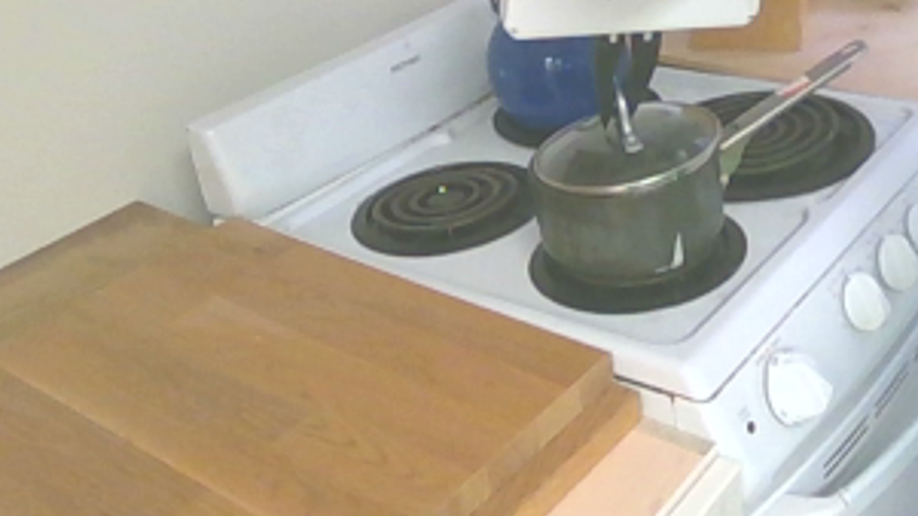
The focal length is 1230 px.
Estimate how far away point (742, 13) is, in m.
0.947
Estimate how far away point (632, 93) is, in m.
0.978
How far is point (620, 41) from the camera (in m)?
0.946
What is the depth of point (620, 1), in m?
0.917
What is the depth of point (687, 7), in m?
0.933
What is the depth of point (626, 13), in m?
0.924
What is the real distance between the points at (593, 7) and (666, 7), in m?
0.057
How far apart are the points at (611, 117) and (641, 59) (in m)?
0.058
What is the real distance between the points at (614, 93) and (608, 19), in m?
0.074
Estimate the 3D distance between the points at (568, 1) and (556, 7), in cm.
1.0
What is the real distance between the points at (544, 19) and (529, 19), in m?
0.011
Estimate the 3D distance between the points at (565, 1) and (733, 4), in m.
0.132
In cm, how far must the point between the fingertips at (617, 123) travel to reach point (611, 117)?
2.0
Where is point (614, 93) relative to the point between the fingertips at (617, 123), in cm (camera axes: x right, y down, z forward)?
-0.2, -2.5, -3.3
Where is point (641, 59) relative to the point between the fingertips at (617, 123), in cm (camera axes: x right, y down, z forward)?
1.9, -5.1, -4.6
